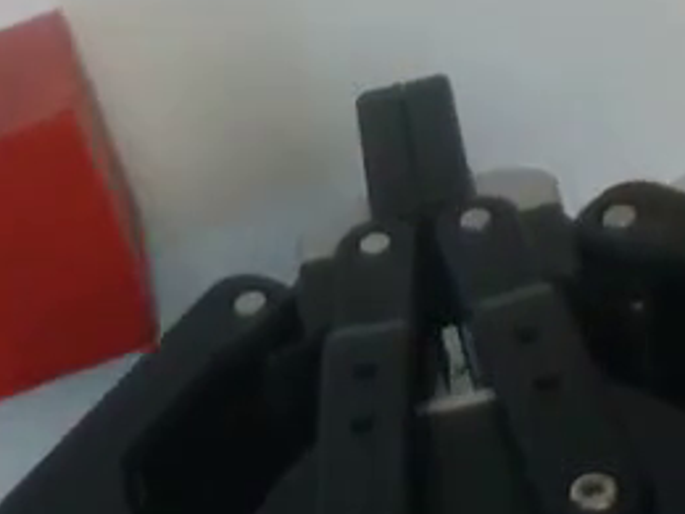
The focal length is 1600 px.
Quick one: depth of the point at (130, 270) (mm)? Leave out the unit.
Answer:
283
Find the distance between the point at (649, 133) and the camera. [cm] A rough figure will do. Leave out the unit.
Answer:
35
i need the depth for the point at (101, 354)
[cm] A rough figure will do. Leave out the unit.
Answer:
29
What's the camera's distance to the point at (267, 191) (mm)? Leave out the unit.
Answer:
336
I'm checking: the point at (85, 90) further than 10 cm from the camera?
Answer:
yes
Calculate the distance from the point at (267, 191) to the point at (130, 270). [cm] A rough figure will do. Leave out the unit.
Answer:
6
